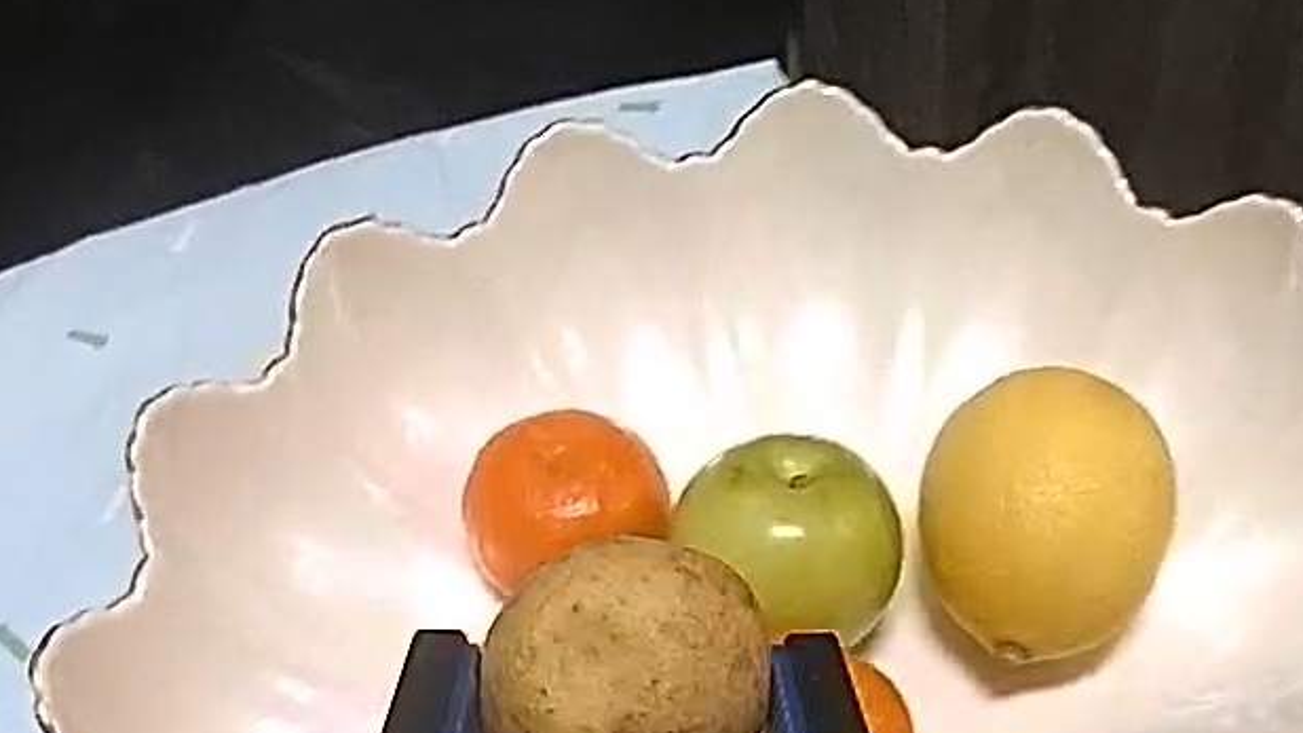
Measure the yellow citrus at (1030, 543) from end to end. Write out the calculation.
Physical size: about 6.0 cm
Opposite edges: (981, 656), (1102, 379)
Size in the image = sqrt((1102 - 981)^2 + (656 - 379)^2) = 302 px
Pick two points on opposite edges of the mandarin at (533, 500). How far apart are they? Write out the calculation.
Physical size: about 4.3 cm
Opposite edges: (462, 527), (652, 456)
Size in the image = sqrt((652 - 462)^2 + (527 - 456)^2) = 203 px
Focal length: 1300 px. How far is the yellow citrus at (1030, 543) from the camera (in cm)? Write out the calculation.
Distance from the camera = focal length * physical size / size in the image = 1300 * 6.0 / 302 = 25.8 cm
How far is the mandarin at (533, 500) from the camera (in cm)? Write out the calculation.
Distance from the camera = focal length * physical size / size in the image = 1300 * 4.3 / 203 = 27.5 cm
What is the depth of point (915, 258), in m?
0.313
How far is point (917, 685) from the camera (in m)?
0.263
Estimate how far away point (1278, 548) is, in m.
0.256
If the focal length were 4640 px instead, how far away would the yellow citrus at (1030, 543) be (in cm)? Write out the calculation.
Distance from the camera = focal length * physical size / size in the image = 4640 * 6.0 / 302 = 92.2 cm
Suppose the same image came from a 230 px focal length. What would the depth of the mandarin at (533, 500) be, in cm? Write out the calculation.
Distance from the camera = focal length * physical size / size in the image = 230 * 4.3 / 203 = 4.9 cm
